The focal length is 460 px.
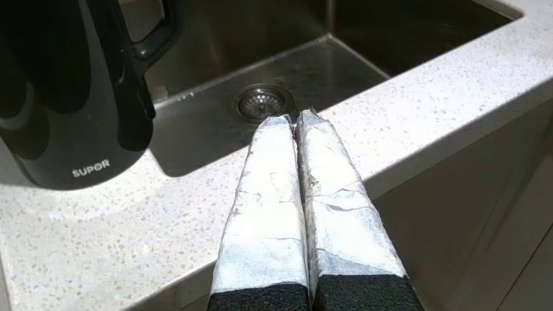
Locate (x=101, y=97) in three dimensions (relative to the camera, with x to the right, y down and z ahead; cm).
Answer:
(-15.0, -4.9, 38.4)

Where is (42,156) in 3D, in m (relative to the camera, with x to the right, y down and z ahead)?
(-0.209, 0.001, 0.396)

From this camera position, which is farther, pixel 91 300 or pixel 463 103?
pixel 463 103

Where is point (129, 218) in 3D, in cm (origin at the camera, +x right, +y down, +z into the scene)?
(-13.0, 5.7, 40.0)

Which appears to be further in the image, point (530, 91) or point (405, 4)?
point (405, 4)

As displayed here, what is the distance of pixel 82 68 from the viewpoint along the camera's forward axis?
35.8cm

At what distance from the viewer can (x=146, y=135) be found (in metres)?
0.453

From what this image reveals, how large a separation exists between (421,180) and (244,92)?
435 mm

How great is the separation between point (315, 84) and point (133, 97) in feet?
1.689

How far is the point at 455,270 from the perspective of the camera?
84.7 cm

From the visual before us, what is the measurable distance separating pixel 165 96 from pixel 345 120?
46.9 cm

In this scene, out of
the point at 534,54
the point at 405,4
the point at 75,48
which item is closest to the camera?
the point at 75,48

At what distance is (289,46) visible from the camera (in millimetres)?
946

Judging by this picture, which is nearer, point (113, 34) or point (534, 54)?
point (113, 34)

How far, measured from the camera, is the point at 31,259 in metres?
0.374

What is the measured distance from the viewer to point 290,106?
843mm

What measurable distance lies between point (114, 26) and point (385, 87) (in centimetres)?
29.3

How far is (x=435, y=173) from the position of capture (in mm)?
533

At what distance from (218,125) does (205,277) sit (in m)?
0.462

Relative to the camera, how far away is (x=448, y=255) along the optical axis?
2.511 feet

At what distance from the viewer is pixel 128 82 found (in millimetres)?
407

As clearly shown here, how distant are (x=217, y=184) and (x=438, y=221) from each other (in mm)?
347

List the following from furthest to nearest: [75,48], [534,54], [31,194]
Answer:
[534,54]
[31,194]
[75,48]
